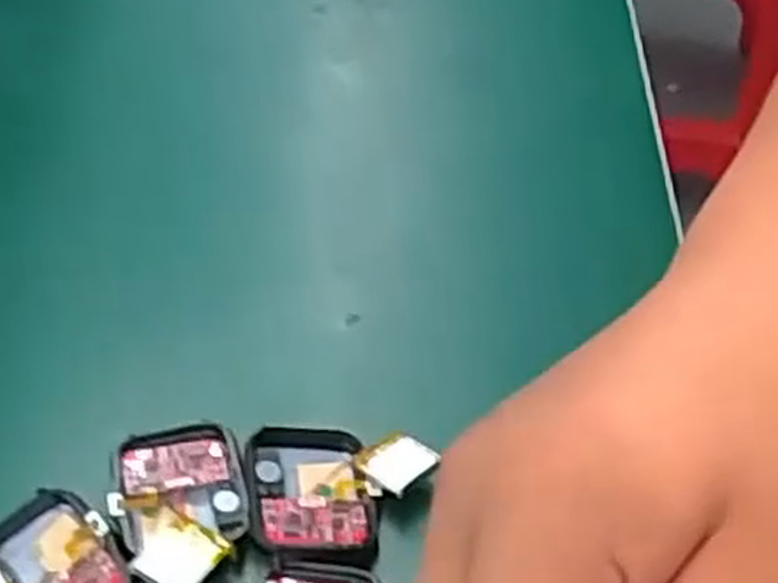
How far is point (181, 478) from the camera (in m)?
0.317
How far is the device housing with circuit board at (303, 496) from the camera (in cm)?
31.9
